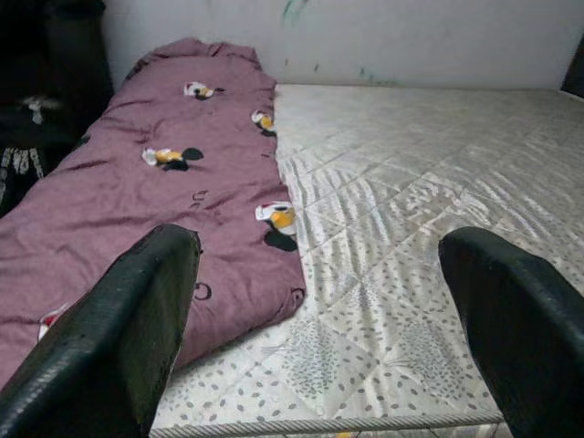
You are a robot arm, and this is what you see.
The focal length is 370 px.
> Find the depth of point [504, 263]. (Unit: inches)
3.0 inches
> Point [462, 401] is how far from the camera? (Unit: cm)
40.4 centimetres
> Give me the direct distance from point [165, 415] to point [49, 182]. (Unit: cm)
58.1 centimetres
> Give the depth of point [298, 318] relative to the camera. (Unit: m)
0.492 metres
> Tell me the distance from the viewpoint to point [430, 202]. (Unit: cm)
75.7 centimetres
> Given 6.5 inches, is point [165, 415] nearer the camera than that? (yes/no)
no
